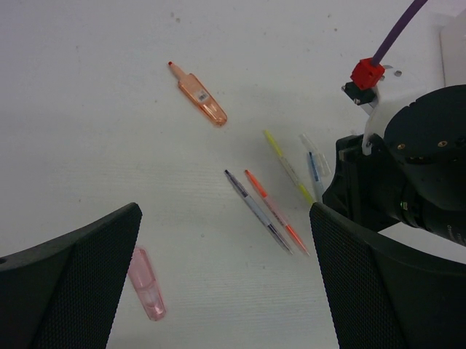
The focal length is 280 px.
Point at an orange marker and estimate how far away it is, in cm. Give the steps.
Position in the image: (190, 85)
Edge pixels: (169, 63), (225, 122)
Apparent span = sqrt((225 - 169)^2 + (122 - 63)^2) = 81 px
Physical span: about 11.2 cm
Depth = focal length * physical span / apparent span = 280 * 11.2 / 81 = 38.7 cm
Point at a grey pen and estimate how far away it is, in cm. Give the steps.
Position in the image: (238, 187)
Edge pixels: (225, 170), (291, 254)
Apparent span = sqrt((291 - 225)^2 + (254 - 170)^2) = 107 px
Physical span: about 14.4 cm
Depth = focal length * physical span / apparent span = 280 * 14.4 / 107 = 37.7 cm
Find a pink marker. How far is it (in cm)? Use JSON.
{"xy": [144, 283], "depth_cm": 32.9}
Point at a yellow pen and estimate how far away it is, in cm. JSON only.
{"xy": [284, 161], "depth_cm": 40.2}
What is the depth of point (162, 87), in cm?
38.6
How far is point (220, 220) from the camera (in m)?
0.37
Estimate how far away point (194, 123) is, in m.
0.39
